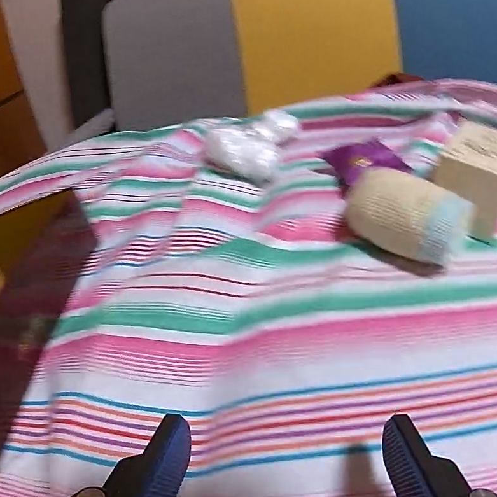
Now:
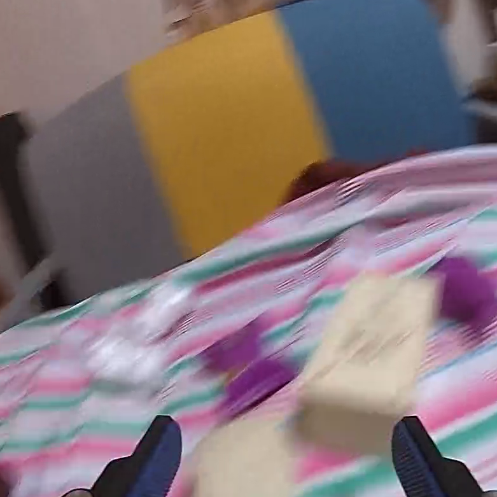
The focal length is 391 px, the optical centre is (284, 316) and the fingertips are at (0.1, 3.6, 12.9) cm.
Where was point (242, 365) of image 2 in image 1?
[369, 157]
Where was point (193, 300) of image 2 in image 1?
[298, 131]
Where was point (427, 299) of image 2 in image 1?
out of view
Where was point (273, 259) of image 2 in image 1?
[369, 118]
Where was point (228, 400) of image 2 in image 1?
[355, 179]
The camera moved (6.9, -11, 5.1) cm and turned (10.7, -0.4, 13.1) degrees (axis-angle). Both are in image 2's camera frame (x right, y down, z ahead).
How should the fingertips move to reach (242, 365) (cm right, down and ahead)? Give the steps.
Match in image 1: (369, 157)
Lens distortion: too large to triangulate
Estimated depth ≈ 24.0 cm
Right of the camera = (x − centre x) × depth / focal length = (242 − 284) × 24.0 / 391 = -2.6 cm
Down from the camera = (y − centre y) × depth / focal length = (365 − 316) × 24.0 / 391 = 3.0 cm
From the fingertips = (right, down, depth) − fingertips = (-2.6, 3.0, 24.0) − (0.1, 3.6, 12.9) = (-2.7, -0.6, 11.1) cm
Between the fingers? no
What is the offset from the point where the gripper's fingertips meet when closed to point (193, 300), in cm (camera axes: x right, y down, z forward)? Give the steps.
Match in image 1: (298, 131)
Lens distortion: too large to triangulate
Estimated depth ≈ 37.3 cm
Right of the camera = (x − centre x) × depth / focal length = (193 − 284) × 37.3 / 391 = -8.7 cm
Down from the camera = (y − centre y) × depth / focal length = (300 − 316) × 37.3 / 391 = -1.5 cm
From the fingertips = (right, down, depth) − fingertips = (-8.7, -1.5, 37.3) − (0.1, 3.6, 12.9) = (-8.8, -5.1, 24.4) cm
Between the fingers? no
